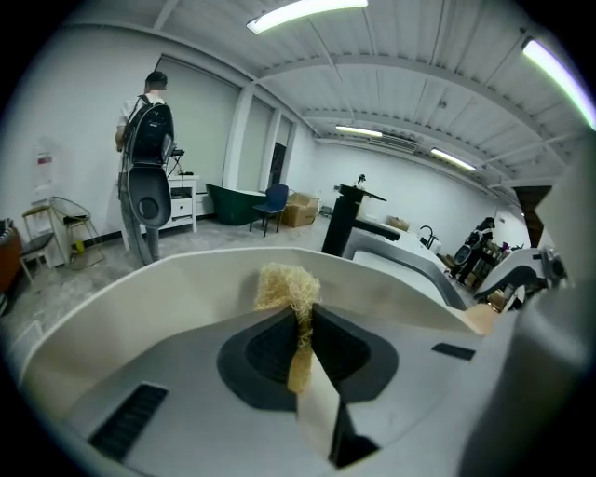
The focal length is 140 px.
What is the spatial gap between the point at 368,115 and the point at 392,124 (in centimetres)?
58.2

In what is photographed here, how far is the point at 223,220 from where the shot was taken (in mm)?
2354

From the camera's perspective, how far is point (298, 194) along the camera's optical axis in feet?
9.982

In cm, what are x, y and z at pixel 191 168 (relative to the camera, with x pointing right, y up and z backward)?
(-189.1, 116.6, -190.8)

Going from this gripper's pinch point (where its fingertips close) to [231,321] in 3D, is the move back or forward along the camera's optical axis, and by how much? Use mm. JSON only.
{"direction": "back", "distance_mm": 39}

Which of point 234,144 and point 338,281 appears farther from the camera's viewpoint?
point 234,144

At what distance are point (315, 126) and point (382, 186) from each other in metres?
2.708

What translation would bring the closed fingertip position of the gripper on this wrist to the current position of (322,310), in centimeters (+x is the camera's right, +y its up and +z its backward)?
(0.7, -0.2, 1.4)

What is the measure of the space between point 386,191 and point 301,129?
3.047m

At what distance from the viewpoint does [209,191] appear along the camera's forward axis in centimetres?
212.1

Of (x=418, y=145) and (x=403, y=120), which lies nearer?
(x=403, y=120)

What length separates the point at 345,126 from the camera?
3.063 meters

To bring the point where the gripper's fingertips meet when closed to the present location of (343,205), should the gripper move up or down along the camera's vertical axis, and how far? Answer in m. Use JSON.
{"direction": "up", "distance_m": 0.115}

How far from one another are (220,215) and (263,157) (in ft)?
6.188

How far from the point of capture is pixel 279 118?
2870 millimetres

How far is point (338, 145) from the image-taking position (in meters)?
3.992

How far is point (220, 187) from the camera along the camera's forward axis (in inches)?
78.04

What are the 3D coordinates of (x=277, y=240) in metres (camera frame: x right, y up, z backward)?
(-0.384, -0.077, -2.244)

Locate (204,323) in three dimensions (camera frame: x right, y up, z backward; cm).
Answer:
(-9.1, -8.2, -10.3)

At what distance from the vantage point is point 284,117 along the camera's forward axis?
10.222ft

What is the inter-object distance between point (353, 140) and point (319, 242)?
3.455 m

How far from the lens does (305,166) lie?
14.466ft

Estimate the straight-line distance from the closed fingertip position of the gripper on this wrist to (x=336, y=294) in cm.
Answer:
6.8

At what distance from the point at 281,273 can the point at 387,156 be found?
4.715 metres

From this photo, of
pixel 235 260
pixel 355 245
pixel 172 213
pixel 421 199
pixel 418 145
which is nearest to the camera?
pixel 235 260

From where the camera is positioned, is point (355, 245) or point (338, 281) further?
point (355, 245)

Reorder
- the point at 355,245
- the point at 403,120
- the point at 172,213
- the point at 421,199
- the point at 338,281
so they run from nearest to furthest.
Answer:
the point at 338,281 → the point at 355,245 → the point at 172,213 → the point at 403,120 → the point at 421,199
